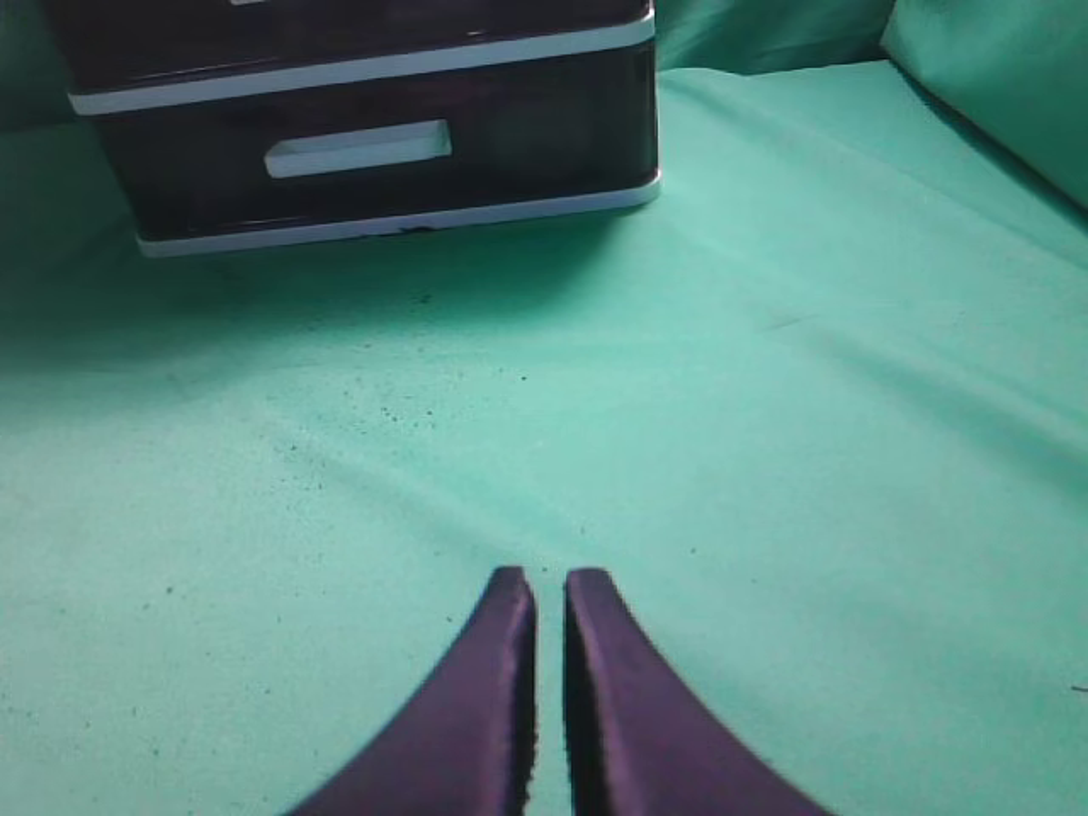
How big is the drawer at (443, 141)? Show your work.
True span ≈ 31.9 cm
Edges: (123, 184), (654, 113)
Span in the image = √((654 − 123)² + (184 − 113)²) = 536 px
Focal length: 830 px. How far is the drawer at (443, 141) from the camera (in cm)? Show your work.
Distance from the camera = focal length × true span ÷ span in the image = 830 × 31.9 ÷ 536 = 49.4 cm
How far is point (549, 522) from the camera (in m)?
0.30
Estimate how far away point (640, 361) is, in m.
0.37
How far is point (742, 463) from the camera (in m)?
0.31
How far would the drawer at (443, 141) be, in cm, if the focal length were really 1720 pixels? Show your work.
Distance from the camera = focal length × true span ÷ span in the image = 1720 × 31.9 ÷ 536 = 102.4 cm
